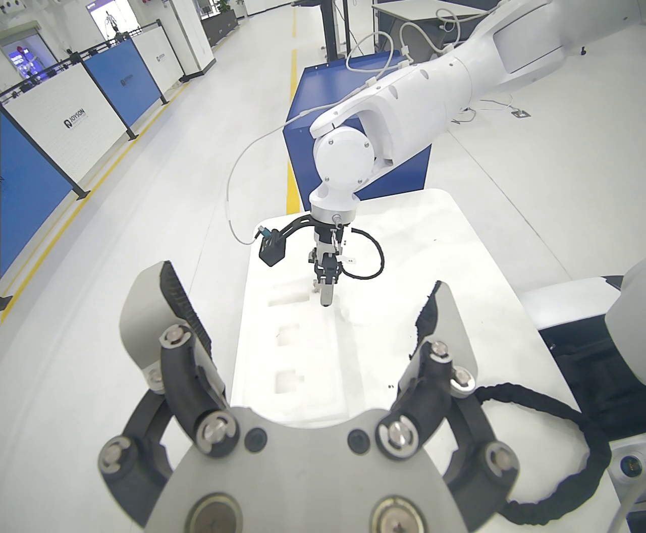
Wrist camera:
Prompt: How far apart are point [123, 262] and point [111, 264] in real space, point to point?
1. 0.02 meters
2. 0.12 meters
3. 0.04 meters
4. 0.07 meters
Response: 2.

Prompt: Which is nearest the camera out of point [78, 252] and point [128, 159]?
1. point [78, 252]
2. point [128, 159]
Response: 1.

Prompt: how far is point [162, 114] from point [559, 159] in real life
1. 5.17 meters
2. 3.30 meters
3. 2.10 meters
Response: 1.

Prompt: How far is point [78, 252] from point [128, 159]?
1. 0.82 meters
2. 0.39 meters
3. 0.19 meters
4. 1.70 meters
Response: 4.

Prompt: Estimate depth: point [559, 159].
1. 1.54 meters
2. 2.26 meters
Response: 1.

Prompt: Find the distance between point [162, 114] and the camera.
1. 3.90 meters
2. 1.80 meters
Response: 1.

Prompt: Please tell me the depth of point [223, 89] as seen from the camera.
1. 41.47 meters
2. 3.94 meters
3. 18.93 meters
4. 8.64 meters
Response: 2.

